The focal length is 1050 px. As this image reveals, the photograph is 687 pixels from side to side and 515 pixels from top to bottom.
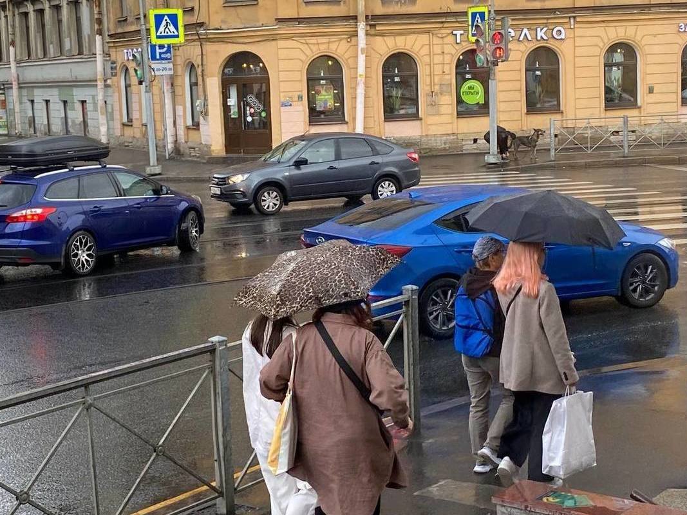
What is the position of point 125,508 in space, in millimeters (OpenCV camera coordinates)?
(-1278, 1472, 6109)

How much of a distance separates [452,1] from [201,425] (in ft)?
95.7

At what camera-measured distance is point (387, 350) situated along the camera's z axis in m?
9.85

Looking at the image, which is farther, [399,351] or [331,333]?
[399,351]

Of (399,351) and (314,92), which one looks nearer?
(399,351)

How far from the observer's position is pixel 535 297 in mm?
5972

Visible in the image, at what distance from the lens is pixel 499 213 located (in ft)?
21.4

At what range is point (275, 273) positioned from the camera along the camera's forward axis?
4739 mm

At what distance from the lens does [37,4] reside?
50.5m

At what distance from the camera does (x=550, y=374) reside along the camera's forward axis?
238 inches

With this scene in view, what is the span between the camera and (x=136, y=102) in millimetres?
40927

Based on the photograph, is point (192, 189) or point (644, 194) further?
point (192, 189)

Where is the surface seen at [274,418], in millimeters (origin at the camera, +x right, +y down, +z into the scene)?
(-337, 789, 5113)

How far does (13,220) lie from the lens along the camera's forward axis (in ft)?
47.9

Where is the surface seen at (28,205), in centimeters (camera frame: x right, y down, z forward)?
(-446, -74, 1473)

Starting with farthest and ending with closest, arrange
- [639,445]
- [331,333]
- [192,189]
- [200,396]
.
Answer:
1. [192,189]
2. [200,396]
3. [639,445]
4. [331,333]

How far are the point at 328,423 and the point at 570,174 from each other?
23878 millimetres

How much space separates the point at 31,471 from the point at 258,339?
2.87 metres

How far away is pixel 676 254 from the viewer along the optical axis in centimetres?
1211

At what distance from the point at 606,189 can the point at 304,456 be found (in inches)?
779

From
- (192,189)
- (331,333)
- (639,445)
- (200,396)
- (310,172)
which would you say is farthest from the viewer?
(192,189)

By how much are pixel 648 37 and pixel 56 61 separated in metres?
26.8

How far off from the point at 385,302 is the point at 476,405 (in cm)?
92
